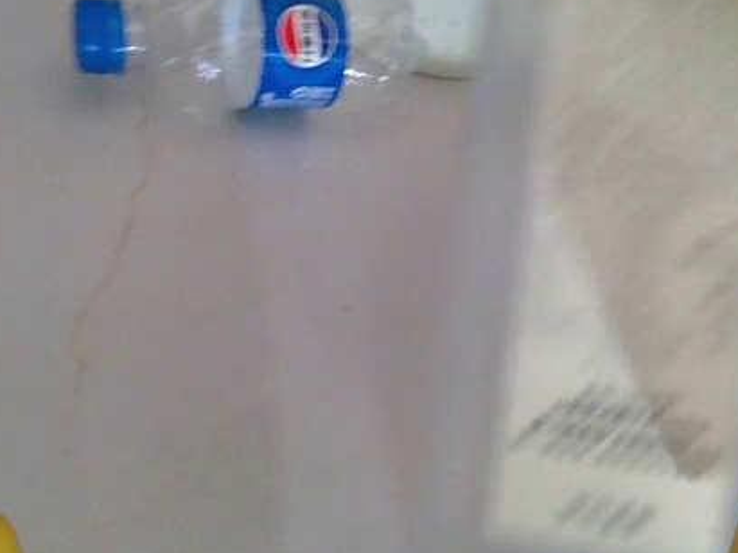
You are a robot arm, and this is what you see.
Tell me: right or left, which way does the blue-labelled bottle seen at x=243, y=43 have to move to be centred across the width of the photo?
right
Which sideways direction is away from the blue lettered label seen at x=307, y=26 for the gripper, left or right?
right
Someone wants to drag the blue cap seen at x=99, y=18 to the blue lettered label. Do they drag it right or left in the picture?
right
